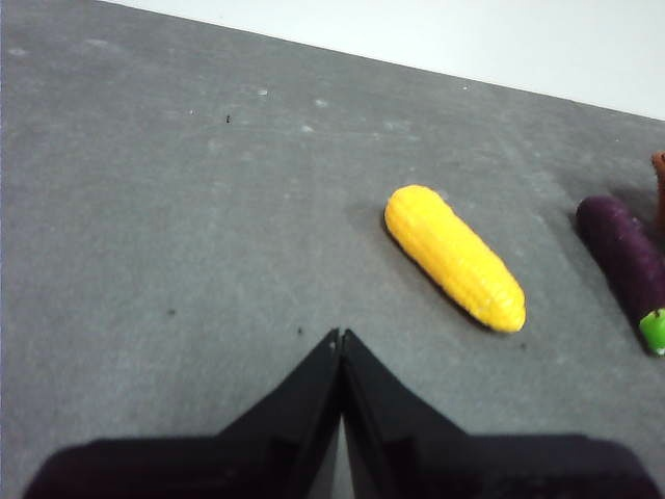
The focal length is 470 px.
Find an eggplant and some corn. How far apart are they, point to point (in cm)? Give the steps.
Eggplant: pixel (629, 263), depth ≈ 36.9 cm
Corn: pixel (454, 257), depth ≈ 31.0 cm
Difference in the image plane ≈ 14.9 cm
Depth difference = 36.9 - 31.0 = 5.9 cm
Total distance = √(difference in the image plane² + depth difference²) = √(14.9² + 5.9²) = 16.0 cm
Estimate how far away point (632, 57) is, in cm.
72.8
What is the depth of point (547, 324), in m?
0.327
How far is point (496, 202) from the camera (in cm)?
44.7
